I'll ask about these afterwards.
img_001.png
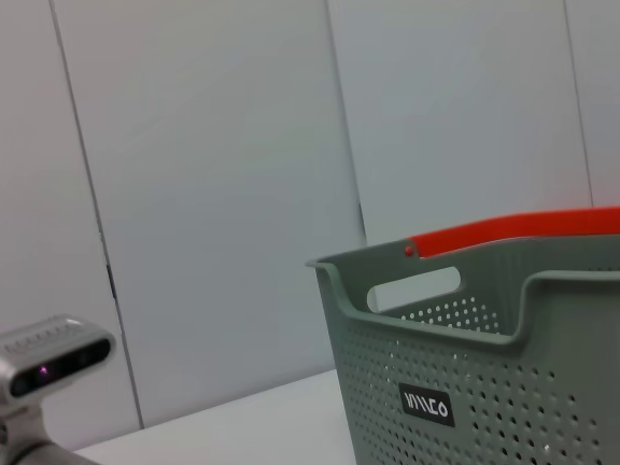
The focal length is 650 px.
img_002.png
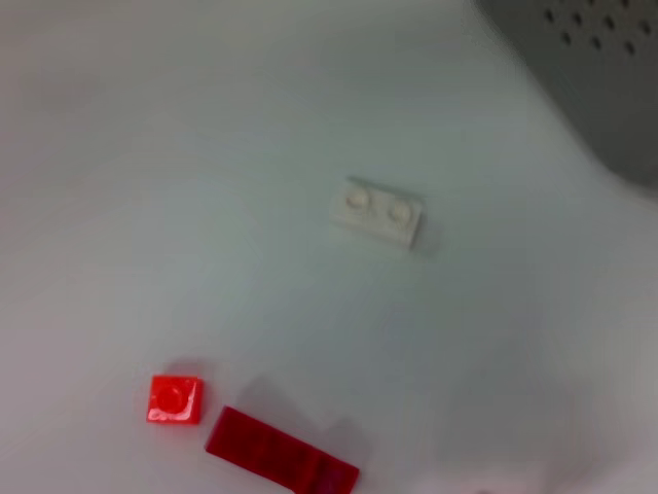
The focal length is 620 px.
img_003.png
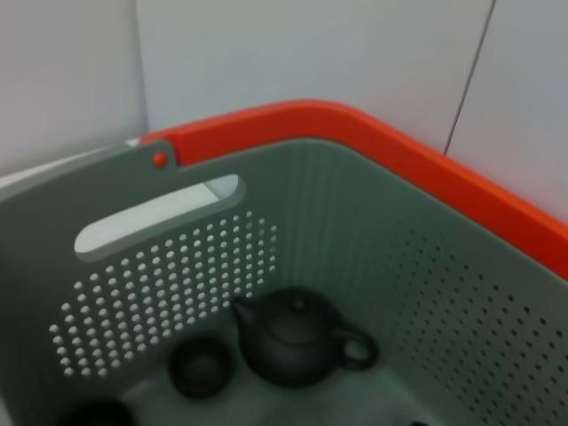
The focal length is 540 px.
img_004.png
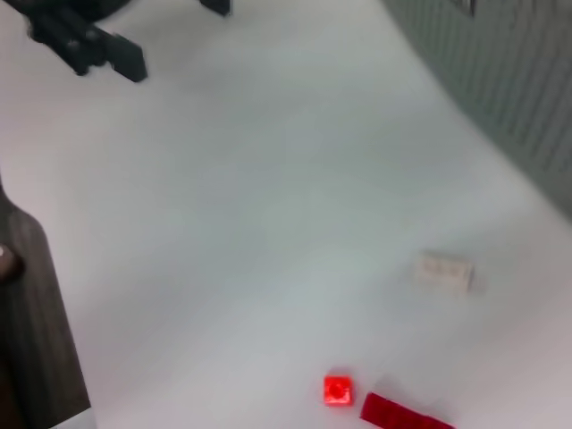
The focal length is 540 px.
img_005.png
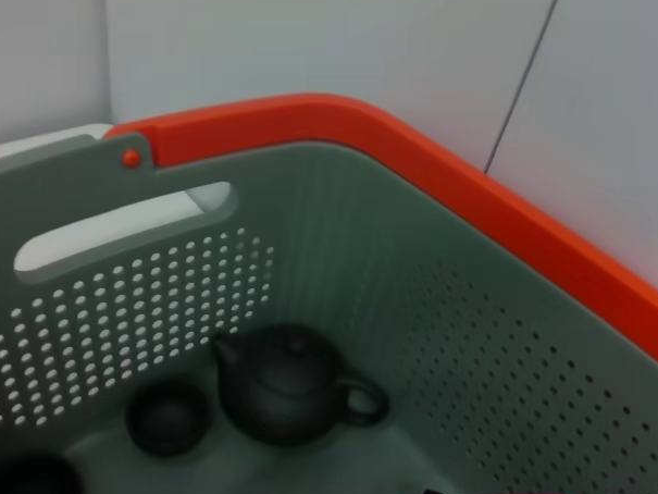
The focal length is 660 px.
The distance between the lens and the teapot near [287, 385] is 388 millimeters.
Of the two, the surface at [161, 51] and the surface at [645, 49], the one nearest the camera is the surface at [645, 49].
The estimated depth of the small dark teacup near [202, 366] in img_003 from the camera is 404 millimeters.
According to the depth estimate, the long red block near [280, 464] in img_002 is 213 millimeters from the camera.
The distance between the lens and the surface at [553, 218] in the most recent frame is 308 millimeters.
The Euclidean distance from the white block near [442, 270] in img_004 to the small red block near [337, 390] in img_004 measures 101 millimeters.
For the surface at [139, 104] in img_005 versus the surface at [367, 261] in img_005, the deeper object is the surface at [139, 104] in img_005.
